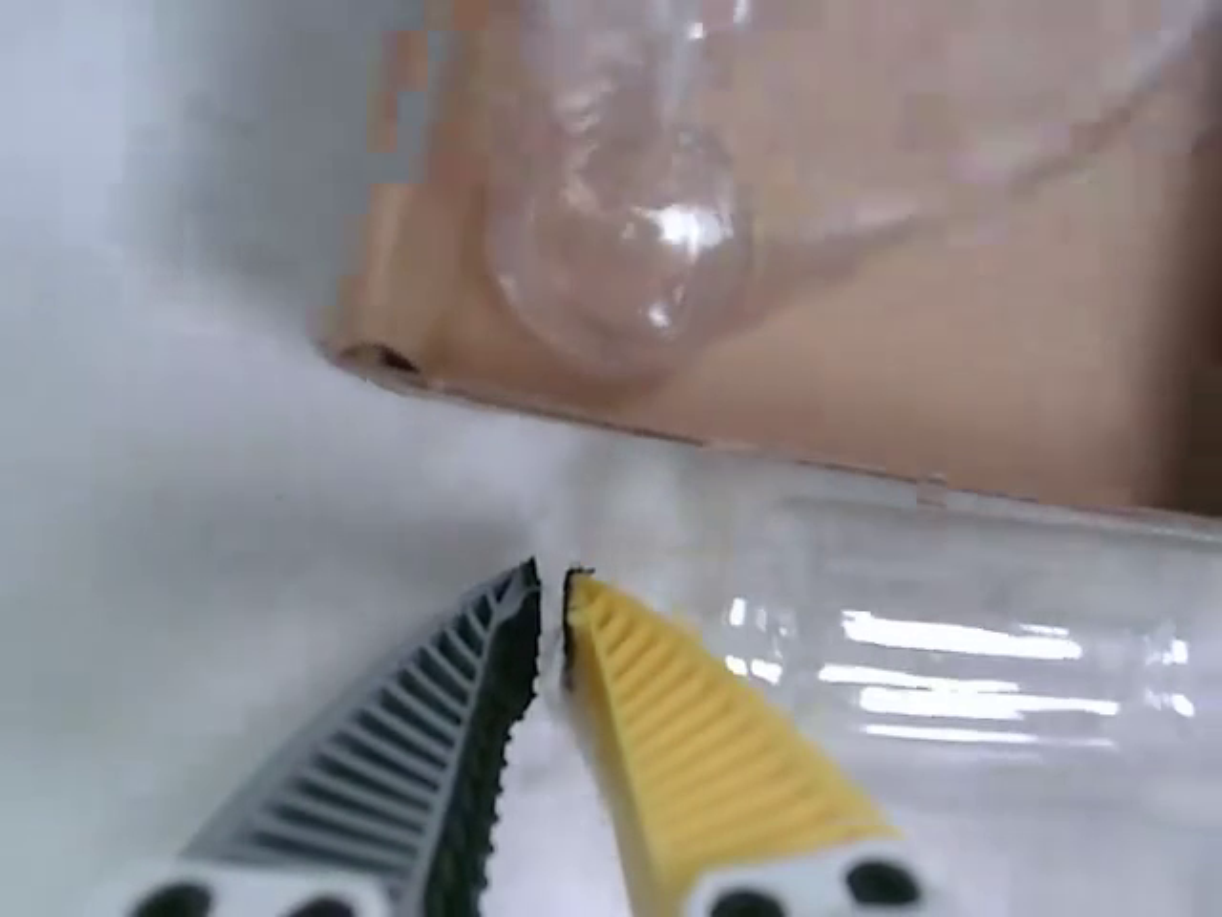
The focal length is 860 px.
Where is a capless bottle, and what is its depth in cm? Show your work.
Position in the image: (955, 650)
Edges: (951, 795), (970, 512)
Size in the image = √((970 - 951)² + (795 - 512)²) = 284 px
Actual size ≈ 5.1 cm
Distance = focal length × actual size / size in the image = 860 × 5.1 / 284 = 15.4 cm
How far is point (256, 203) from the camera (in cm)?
14.2
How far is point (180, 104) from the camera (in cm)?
14.1
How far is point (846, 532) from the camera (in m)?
0.16
